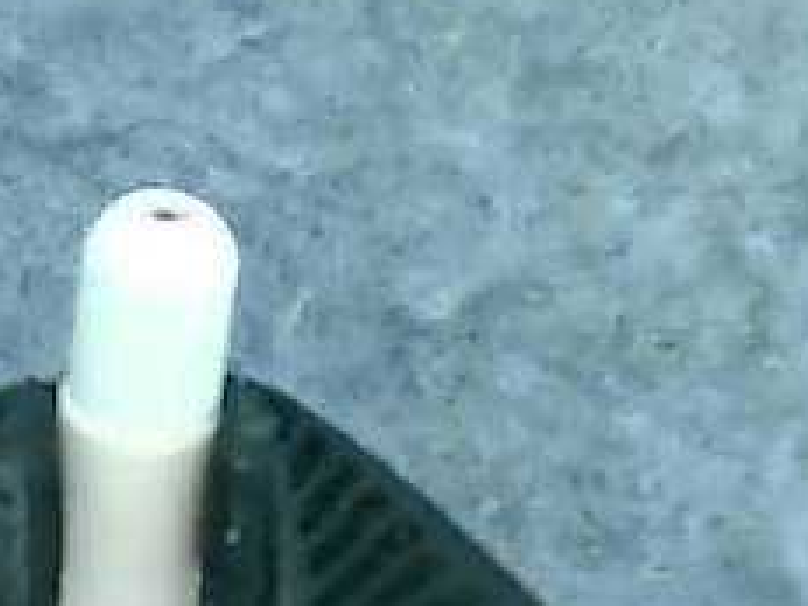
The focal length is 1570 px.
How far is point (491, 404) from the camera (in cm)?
17.7
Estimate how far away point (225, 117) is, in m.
0.179
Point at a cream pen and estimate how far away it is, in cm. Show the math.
Position in the image: (141, 327)
Endpoints: (61, 566), (196, 582)
Apparent size = √((196 − 61)² + (582 − 566)²) = 136 px
Actual size ≈ 1.1 cm
Depth = focal length × actual size ÷ apparent size = 1570 × 1.1 ÷ 136 = 12.7 cm
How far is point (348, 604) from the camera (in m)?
0.102
